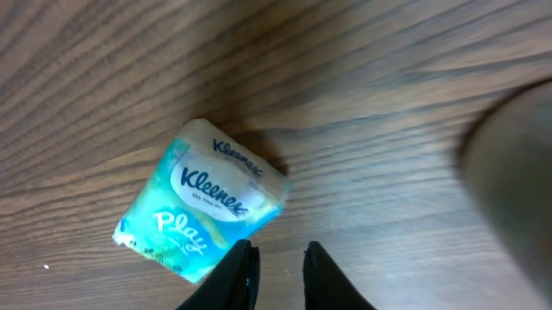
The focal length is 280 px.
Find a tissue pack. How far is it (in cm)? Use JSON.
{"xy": [203, 211], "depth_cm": 11.7}
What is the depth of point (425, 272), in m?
0.156
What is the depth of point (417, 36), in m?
0.099
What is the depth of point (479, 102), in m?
0.107
